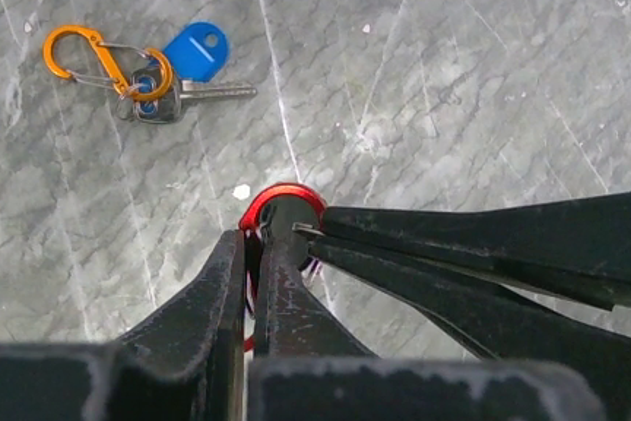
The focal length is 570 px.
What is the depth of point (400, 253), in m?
0.116
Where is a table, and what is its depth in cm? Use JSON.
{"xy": [519, 2], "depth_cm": 29.9}
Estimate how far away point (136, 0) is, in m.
0.239
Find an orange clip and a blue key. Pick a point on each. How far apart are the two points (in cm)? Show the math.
Orange clip: at (81, 54), depth ~ 23.3 cm
Blue key: at (200, 54), depth ~ 24.6 cm
Gap across the image ~ 4.7 cm
Depth gap = 24.6 - 23.3 = 1.3 cm
Distance = sqrt(gap across the image**2 + depth gap**2) = sqrt(4.7**2 + 1.3**2) = 4.9 cm
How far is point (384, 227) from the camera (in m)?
0.118
